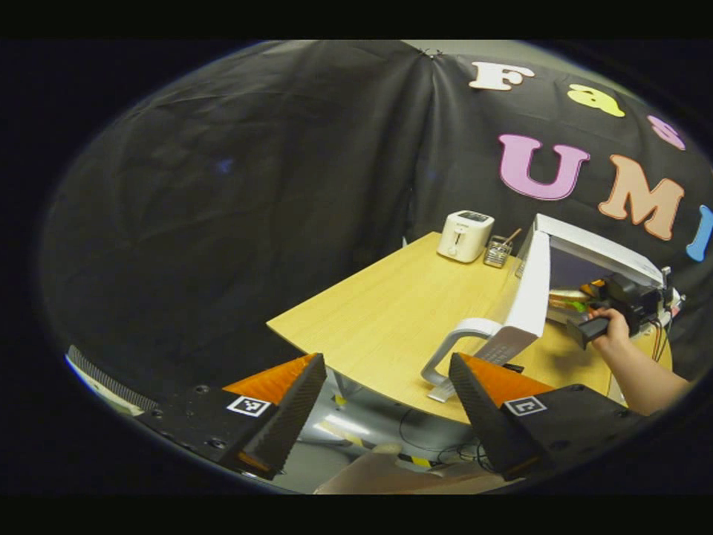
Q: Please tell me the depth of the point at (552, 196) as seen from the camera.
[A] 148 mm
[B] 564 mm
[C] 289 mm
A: B
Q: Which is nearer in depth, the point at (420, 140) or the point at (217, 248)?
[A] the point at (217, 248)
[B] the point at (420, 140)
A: A
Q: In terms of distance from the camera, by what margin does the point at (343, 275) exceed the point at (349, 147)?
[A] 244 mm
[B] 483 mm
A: A
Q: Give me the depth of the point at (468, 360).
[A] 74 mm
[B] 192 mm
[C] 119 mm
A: C
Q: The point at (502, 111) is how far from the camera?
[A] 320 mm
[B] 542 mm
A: B
